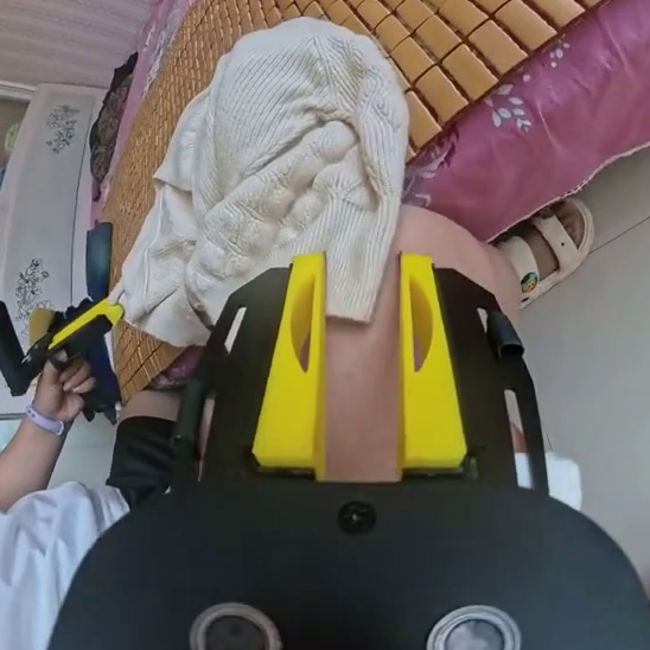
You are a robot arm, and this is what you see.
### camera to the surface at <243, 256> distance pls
~213 mm

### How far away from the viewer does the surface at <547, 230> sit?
~476 mm

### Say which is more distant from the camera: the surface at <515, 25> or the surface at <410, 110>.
The surface at <410, 110>

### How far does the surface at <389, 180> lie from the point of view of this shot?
~155 mm

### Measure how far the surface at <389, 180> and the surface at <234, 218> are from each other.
~104 mm

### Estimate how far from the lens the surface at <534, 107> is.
~149 mm

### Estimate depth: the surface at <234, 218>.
~202 mm

